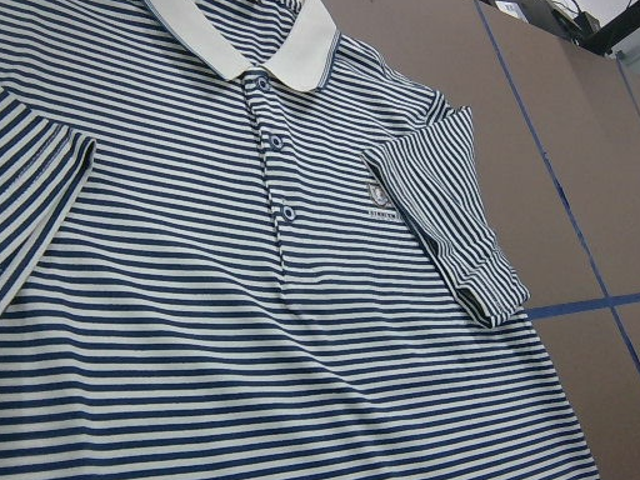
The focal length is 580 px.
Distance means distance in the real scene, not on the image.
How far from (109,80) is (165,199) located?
0.253 feet

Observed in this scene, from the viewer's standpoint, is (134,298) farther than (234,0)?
No

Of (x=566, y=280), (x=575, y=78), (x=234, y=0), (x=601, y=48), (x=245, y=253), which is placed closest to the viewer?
(x=245, y=253)

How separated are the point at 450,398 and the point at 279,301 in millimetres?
140

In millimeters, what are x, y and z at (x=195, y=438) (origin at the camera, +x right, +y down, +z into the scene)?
(-58, 93, 271)

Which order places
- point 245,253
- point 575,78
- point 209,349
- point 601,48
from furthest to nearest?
point 601,48
point 575,78
point 245,253
point 209,349

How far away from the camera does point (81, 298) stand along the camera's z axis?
26.6 centimetres

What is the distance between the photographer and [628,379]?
1.788ft

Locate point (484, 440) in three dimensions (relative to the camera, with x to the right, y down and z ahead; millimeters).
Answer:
(109, 134, 389)

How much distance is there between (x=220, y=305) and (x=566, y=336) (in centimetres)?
34.1

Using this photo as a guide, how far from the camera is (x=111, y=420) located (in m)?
0.252

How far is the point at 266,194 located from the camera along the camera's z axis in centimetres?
36.0

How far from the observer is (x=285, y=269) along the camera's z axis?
0.345 metres

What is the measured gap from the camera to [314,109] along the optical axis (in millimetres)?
431

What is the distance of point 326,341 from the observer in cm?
34.4

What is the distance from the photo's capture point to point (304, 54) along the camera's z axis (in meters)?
0.438

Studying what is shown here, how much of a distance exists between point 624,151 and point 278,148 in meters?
0.629

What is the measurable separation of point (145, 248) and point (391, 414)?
0.571 ft

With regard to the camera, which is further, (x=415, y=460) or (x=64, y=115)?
(x=415, y=460)

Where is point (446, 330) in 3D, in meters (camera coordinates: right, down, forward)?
(0.090, 0.064, 0.413)

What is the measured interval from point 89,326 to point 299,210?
15.3 centimetres

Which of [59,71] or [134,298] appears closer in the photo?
[134,298]

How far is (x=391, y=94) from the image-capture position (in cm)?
49.5
